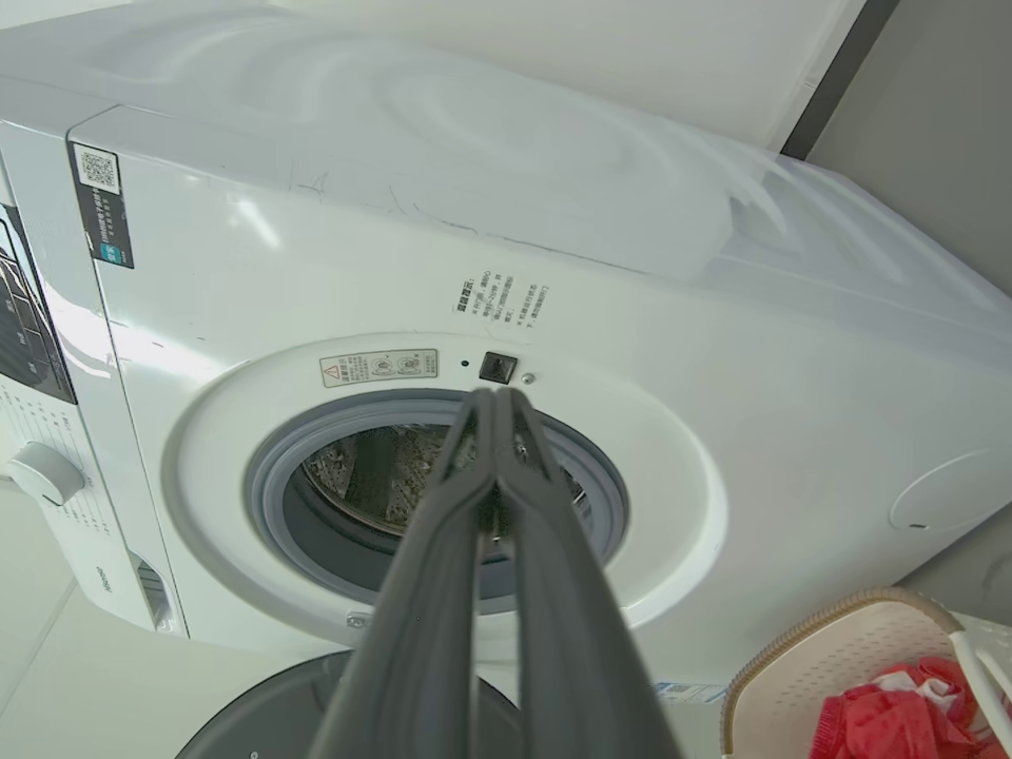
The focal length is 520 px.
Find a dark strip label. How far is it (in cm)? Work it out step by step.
Position in the image: (101, 206)
Endpoints: (91, 146), (114, 264)
Size in the image = √((114 - 91)² + (264 - 146)²) = 120 px
True size ≈ 6.4 cm
Depth = focal length · true size / size in the image = 520 · 6.4 / 120 = 27.7 cm
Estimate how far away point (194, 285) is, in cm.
29.8
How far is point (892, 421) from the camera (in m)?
0.357
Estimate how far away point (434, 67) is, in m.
0.553
